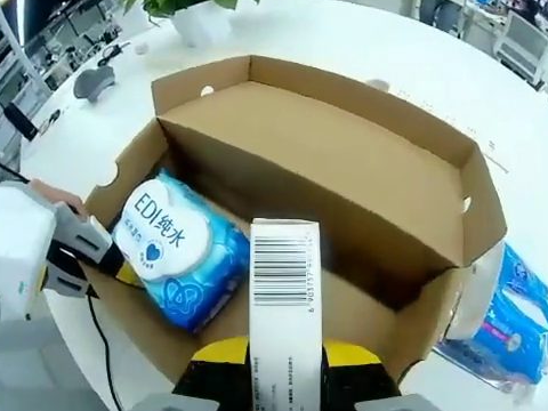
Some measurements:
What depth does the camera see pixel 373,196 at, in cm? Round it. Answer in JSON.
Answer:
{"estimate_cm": 14}
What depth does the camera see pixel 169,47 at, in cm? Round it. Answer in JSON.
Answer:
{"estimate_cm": 56}
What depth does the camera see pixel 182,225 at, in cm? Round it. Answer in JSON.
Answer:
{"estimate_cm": 18}
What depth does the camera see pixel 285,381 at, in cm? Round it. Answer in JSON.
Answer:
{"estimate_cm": 8}
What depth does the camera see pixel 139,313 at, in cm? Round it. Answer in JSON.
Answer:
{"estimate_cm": 16}
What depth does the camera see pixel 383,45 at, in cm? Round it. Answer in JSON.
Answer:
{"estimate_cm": 41}
